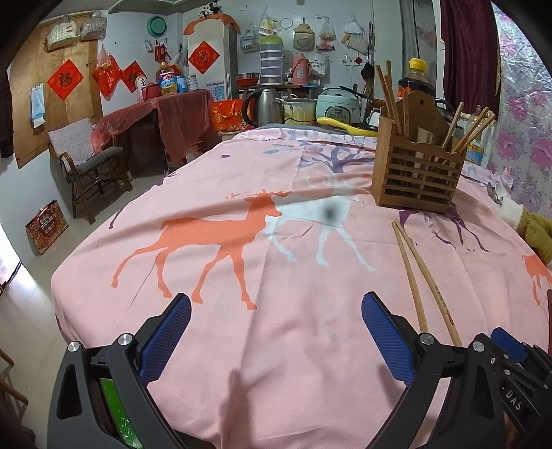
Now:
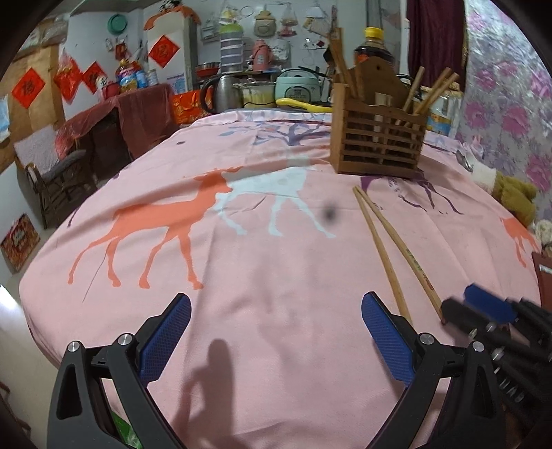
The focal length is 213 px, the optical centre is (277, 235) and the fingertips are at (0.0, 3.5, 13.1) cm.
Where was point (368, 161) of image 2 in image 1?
[407, 195]
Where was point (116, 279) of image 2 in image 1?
[166, 290]
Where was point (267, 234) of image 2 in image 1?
[315, 263]
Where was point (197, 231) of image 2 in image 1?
[249, 253]
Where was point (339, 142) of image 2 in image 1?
[383, 176]
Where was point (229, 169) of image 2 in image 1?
[278, 193]
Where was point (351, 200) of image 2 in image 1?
[390, 235]
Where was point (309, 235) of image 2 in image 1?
[352, 267]
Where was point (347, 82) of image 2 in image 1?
[394, 118]
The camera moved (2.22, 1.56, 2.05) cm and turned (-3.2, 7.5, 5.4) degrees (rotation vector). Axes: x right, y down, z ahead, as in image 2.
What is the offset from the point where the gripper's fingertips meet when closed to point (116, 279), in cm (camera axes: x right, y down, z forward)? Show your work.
In image 1: (166, 290)
Lens distortion: too large to triangulate
Estimated depth ≈ 15.4 cm
Right of the camera ≈ -15.1 cm
Down from the camera ≈ 4.1 cm
From the fingertips = (right, down, depth) − fingertips = (-15.1, 4.1, 15.4) − (0.0, 3.5, 13.1) = (-15.1, 0.6, 2.3) cm
Between the fingers? no
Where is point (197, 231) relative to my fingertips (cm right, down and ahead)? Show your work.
In image 1: (249, 253)
Lens distortion: too large to triangulate
Estimated depth ≈ 20.4 cm
Right of the camera ≈ -8.1 cm
Down from the camera ≈ -0.4 cm
From the fingertips = (right, down, depth) − fingertips = (-8.1, -0.4, 20.4) − (0.0, 3.5, 13.1) = (-8.1, -3.9, 7.3) cm
Between the fingers? no
